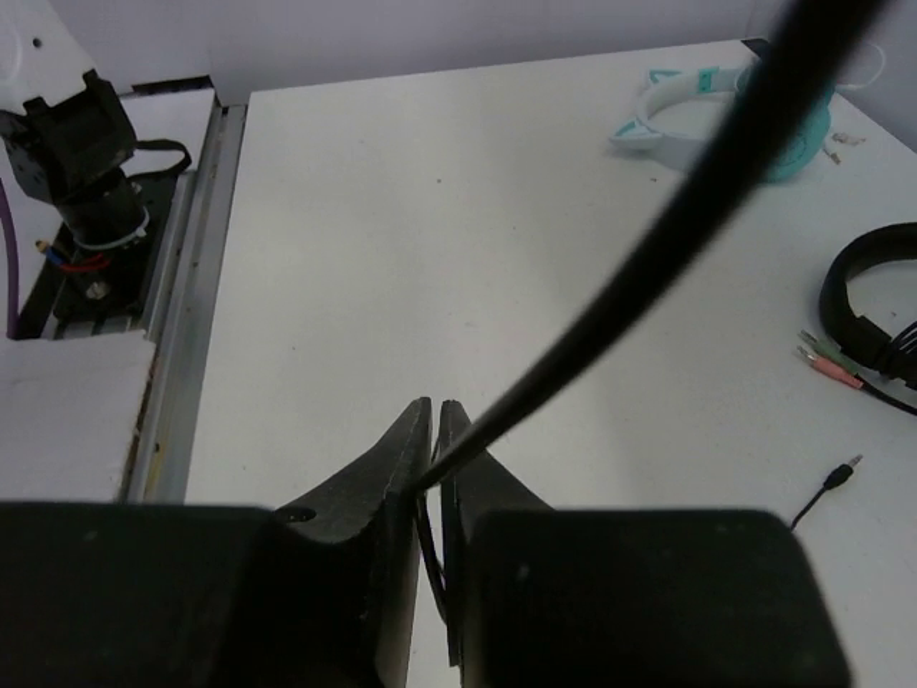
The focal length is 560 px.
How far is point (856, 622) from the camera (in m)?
0.294
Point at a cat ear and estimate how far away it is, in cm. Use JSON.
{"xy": [632, 136], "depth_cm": 56.4}
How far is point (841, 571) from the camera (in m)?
0.311
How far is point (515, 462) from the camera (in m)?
0.361
